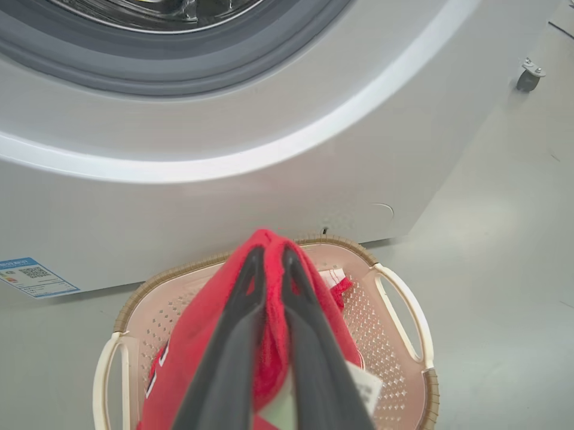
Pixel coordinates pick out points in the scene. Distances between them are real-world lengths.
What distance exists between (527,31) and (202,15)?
9.83 inches

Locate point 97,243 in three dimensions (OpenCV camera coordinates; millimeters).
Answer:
(-213, 32, 318)

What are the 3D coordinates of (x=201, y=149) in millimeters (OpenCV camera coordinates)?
(-77, -60, 266)

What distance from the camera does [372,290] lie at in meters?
0.324

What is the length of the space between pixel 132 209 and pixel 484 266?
20.49 inches

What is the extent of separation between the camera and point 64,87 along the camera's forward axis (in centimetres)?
20.4

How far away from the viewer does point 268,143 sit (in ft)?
0.908

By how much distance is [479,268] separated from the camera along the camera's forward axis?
474mm

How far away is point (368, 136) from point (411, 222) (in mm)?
219

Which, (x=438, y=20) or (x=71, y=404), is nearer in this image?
(x=438, y=20)

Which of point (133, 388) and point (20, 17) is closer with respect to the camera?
point (20, 17)

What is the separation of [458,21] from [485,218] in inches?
16.87

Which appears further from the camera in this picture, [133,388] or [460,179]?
[460,179]

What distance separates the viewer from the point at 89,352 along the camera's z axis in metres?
0.372

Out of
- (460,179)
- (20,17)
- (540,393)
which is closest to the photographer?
(20,17)

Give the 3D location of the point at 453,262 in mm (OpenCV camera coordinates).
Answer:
(273, 78, 478)

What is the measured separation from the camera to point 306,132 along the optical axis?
27.4 centimetres

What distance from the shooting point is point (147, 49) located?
0.690 ft

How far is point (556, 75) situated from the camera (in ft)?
2.831

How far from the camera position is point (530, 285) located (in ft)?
1.503

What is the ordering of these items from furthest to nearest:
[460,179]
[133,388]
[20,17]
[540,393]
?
[460,179] → [540,393] → [133,388] → [20,17]

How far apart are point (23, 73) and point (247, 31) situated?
15.8cm

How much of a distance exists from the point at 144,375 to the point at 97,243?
0.153 m
